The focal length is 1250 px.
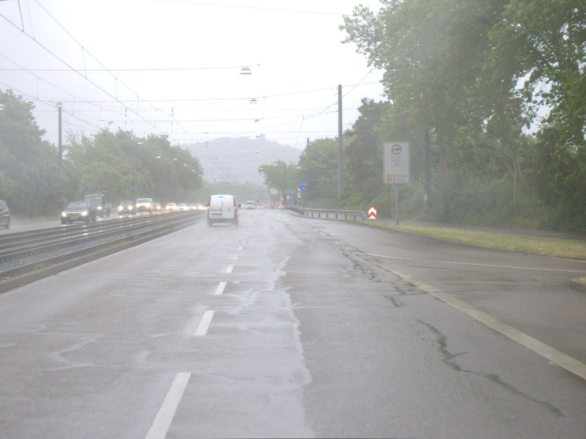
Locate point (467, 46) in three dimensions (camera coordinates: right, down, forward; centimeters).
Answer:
(750, -738, 5372)

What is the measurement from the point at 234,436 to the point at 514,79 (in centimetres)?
5561

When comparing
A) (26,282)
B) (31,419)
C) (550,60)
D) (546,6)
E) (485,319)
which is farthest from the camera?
(550,60)

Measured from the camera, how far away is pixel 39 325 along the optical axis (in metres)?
14.6

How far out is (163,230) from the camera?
47923 mm

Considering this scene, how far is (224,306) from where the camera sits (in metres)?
17.4

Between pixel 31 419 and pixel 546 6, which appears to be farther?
pixel 546 6

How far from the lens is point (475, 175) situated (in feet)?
254

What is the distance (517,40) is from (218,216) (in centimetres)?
2485

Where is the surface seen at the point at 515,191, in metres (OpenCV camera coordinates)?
(12.05, -1.50, 67.78)

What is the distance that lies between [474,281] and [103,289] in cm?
684

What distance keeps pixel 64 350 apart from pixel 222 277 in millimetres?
11526

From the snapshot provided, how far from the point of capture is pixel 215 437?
7955 mm

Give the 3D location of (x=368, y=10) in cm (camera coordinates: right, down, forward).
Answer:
(480, -1325, 7980)

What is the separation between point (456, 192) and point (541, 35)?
27944 millimetres

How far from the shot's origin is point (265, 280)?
22.5 m

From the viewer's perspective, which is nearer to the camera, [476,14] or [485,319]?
[485,319]

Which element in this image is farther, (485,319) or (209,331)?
(485,319)

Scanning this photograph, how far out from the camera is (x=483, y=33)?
54.1 metres

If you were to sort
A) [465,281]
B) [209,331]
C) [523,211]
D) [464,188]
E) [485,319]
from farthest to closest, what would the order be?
1. [464,188]
2. [523,211]
3. [465,281]
4. [485,319]
5. [209,331]

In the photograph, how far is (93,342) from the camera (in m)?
13.1

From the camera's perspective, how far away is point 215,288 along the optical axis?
67.3ft

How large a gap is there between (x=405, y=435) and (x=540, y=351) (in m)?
4.86
